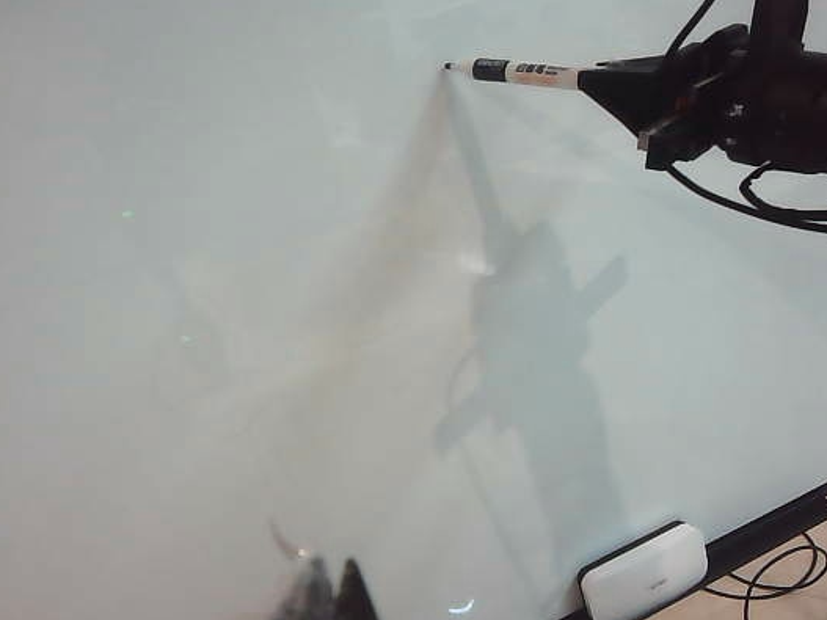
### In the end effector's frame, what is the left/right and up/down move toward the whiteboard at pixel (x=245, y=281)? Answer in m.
left: 0.108 m; down: 0.163 m

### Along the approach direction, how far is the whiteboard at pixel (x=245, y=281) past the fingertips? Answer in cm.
40.0 cm

